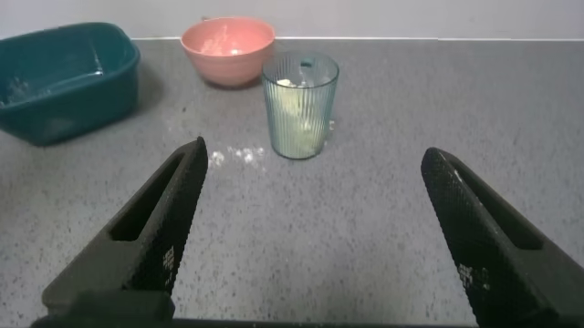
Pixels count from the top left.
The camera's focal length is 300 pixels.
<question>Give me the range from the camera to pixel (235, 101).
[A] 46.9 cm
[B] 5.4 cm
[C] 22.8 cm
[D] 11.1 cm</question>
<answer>[A] 46.9 cm</answer>
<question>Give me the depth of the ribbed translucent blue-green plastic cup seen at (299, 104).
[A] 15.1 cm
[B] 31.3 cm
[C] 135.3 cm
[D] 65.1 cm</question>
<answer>[B] 31.3 cm</answer>
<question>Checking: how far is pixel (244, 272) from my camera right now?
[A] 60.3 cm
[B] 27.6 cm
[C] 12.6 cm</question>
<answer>[B] 27.6 cm</answer>
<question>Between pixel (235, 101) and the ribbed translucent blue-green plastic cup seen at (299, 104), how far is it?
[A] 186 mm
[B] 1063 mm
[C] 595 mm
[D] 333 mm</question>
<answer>[A] 186 mm</answer>
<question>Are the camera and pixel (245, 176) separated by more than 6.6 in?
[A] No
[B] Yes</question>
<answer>[B] Yes</answer>
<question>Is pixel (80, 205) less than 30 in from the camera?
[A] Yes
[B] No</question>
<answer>[A] Yes</answer>
